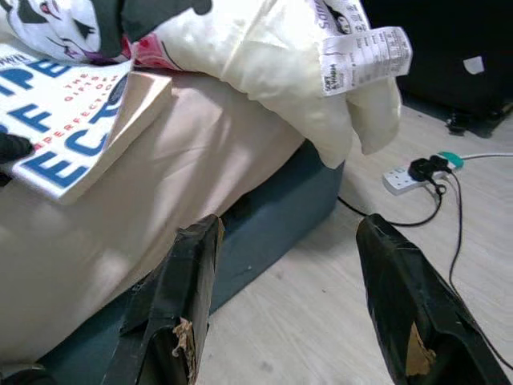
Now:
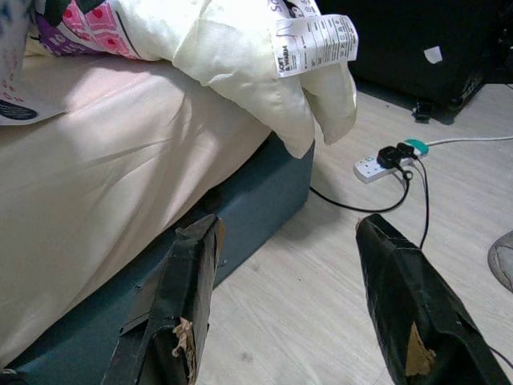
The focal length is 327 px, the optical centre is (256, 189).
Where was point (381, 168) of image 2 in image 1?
[413, 181]
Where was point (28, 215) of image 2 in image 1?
[70, 217]
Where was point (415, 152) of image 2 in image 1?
[449, 166]
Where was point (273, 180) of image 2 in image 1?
[304, 190]
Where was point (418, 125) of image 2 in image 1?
[453, 137]
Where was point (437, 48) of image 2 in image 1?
[478, 58]
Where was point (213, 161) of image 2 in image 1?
[248, 170]
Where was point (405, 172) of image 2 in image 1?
[437, 186]
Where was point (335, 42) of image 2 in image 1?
[386, 58]
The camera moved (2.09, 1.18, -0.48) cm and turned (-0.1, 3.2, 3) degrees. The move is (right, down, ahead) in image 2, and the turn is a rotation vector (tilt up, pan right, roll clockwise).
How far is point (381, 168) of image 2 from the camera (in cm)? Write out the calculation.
In image 1: (413, 181)
Lens distortion: small
Corrected for the turn = (413, 181) rotated by (0.1, -3.2, -3) degrees = (390, 173)
Disparity in x = 390 - 381 = 9 px, too small to triangulate
Depth ≈ 81.5 cm
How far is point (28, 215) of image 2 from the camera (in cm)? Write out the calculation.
In image 1: (70, 217)
Lens distortion: small
Corrected for the turn = (70, 217) rotated by (0.1, -3.2, -3) degrees = (47, 228)
Disparity in x = 47 - 28 = 19 px
Pixels from centre = 47 - 256 = -209 px
Depth = (focal length · move right - pixels from centre · move ahead) / disparity = (327 · 2.09 - (-209) · (-0.48)) / 19 = (683.43 - 100.32) / 19 = 583.11 / 19 = 30.7 cm
